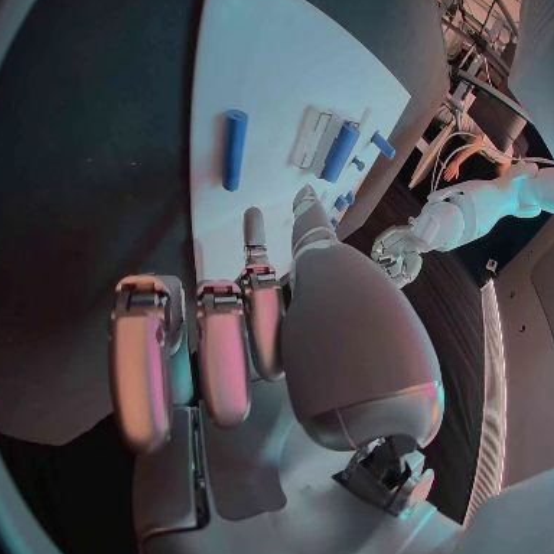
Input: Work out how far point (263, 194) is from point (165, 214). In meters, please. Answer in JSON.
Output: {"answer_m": 0.099}
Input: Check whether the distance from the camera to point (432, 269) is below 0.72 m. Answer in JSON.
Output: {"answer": false}
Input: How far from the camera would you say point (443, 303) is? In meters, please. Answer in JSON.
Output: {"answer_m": 1.381}
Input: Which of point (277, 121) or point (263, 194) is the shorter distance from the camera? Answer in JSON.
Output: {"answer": "point (277, 121)"}
